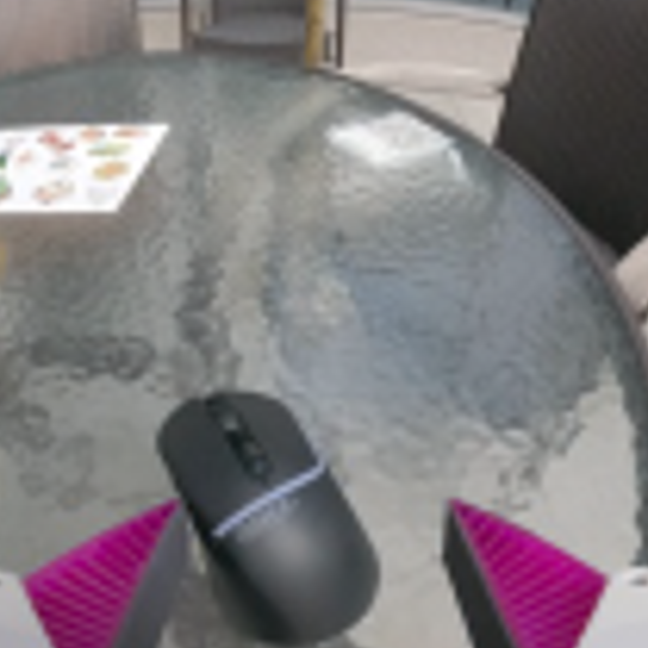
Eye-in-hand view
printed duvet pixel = not visible
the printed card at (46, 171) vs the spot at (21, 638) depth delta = 33 cm
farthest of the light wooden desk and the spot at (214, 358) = not in frame
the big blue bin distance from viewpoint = not in frame
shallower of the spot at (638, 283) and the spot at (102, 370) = the spot at (102, 370)
